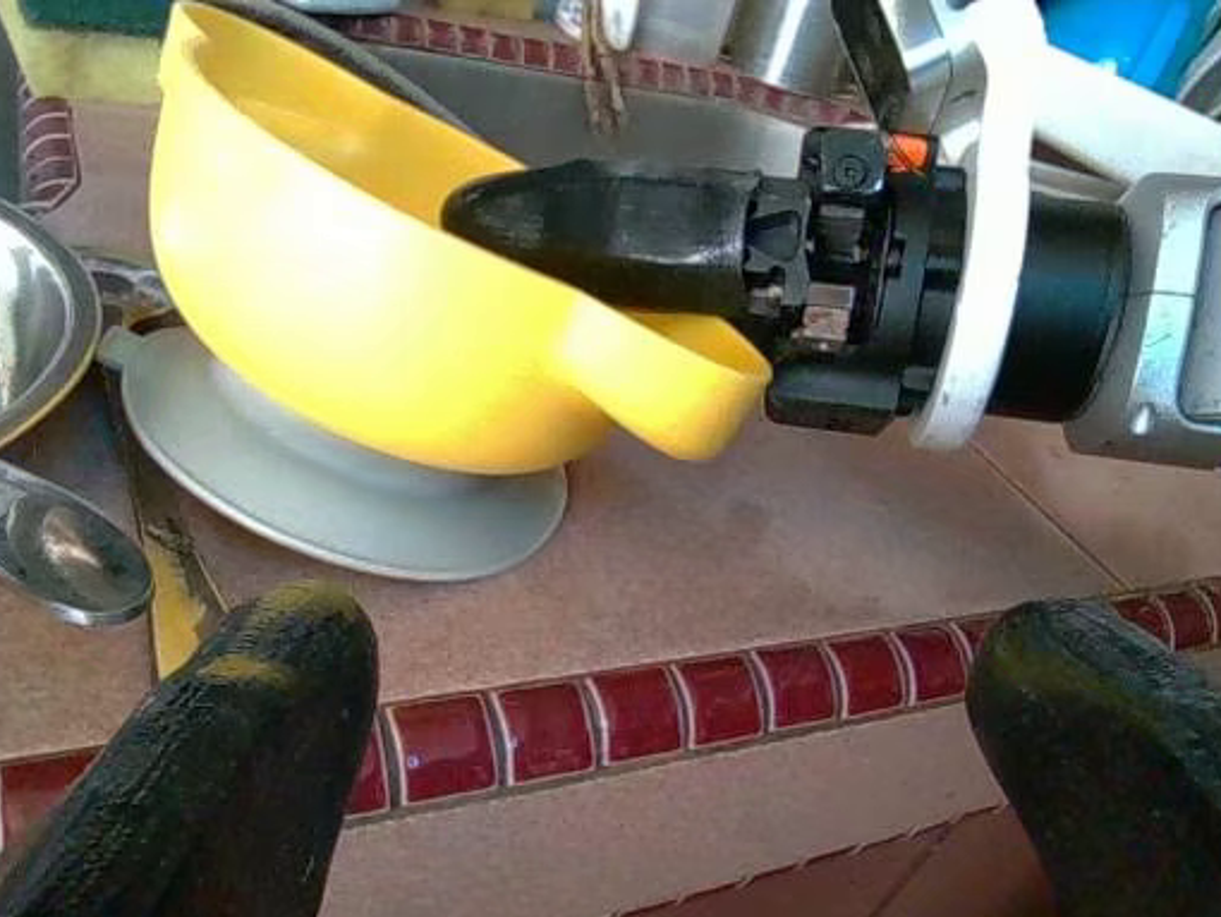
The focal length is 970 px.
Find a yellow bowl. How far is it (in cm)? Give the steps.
Position in the image: (350, 288)
Endpoints: (154, 156), (720, 449)
Apparent size = √((720 − 154)² + (449 − 156)²) = 637 px
True size ≈ 11.0 cm
Distance from the camera = focal length × true size / apparent size = 970 × 11.0 / 637 = 16.8 cm
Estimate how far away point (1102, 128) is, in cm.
50.4
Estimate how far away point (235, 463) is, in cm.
18.9
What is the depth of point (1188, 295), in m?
0.188
